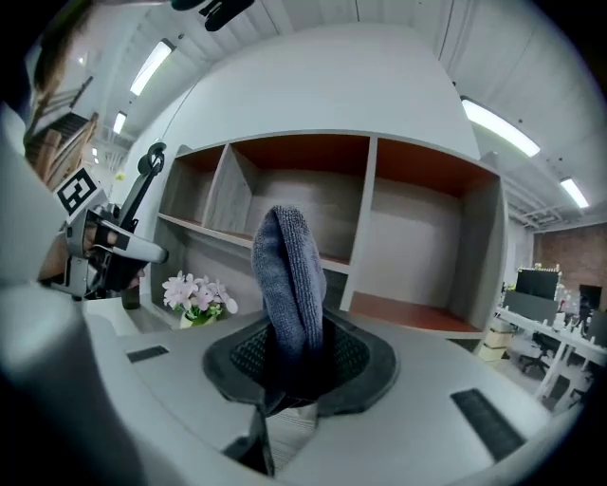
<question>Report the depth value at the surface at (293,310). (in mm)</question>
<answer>Around 77 millimetres.</answer>
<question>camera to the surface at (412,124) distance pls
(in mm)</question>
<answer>Around 275 millimetres.</answer>
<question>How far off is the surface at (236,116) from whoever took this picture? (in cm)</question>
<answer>The depth is 46.2 centimetres.</answer>
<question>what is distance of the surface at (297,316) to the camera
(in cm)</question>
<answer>7.7 centimetres.</answer>
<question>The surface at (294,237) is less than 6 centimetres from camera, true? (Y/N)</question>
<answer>N</answer>
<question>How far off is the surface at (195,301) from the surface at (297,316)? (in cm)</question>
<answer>About 39.3 centimetres apart.</answer>
